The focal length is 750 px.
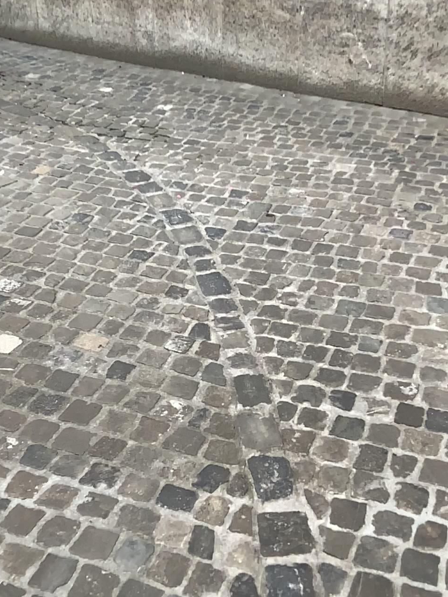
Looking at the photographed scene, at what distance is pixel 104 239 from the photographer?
3190 millimetres

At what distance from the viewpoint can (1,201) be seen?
350 centimetres

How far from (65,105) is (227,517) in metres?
3.60

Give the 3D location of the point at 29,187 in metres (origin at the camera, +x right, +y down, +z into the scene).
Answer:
(-0.95, -0.55, 3.65)

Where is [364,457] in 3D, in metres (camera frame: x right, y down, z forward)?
(0.38, 0.43, 2.03)

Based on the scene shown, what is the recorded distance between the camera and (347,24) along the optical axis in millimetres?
4724

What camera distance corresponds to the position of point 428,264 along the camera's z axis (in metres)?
2.93

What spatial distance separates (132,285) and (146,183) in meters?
1.01

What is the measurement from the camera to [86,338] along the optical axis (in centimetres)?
255

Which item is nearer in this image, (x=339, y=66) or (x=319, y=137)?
(x=319, y=137)

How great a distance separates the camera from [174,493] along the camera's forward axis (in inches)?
76.7

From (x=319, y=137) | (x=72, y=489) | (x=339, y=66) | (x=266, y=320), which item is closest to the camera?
(x=72, y=489)

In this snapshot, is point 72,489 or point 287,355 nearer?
point 72,489

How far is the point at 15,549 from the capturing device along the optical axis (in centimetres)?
179

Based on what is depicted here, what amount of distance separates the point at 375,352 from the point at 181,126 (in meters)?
2.49

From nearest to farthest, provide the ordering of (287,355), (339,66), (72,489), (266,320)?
(72,489) < (287,355) < (266,320) < (339,66)

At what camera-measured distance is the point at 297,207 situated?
3462 mm

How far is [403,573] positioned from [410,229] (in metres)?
1.82

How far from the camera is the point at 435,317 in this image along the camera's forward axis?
2.60 meters

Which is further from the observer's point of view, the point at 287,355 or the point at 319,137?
the point at 319,137

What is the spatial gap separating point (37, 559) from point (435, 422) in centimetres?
113

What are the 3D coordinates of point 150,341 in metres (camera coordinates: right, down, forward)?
(-0.25, 0.15, 2.54)

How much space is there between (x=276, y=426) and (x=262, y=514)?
337 mm
